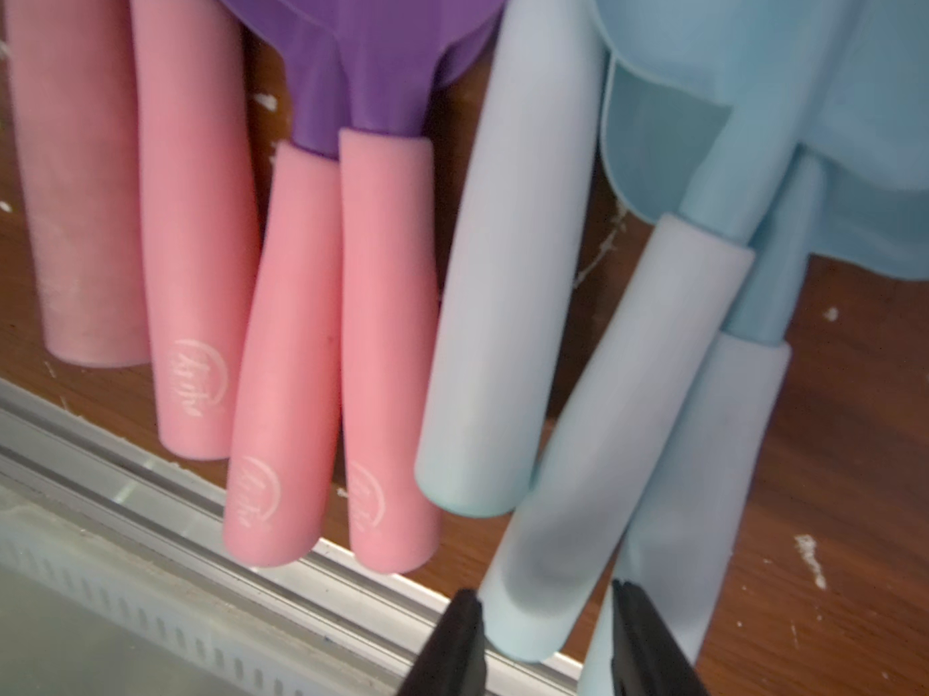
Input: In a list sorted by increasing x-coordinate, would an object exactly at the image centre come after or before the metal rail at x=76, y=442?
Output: after
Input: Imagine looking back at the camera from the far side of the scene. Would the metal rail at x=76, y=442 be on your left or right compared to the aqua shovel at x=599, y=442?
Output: right
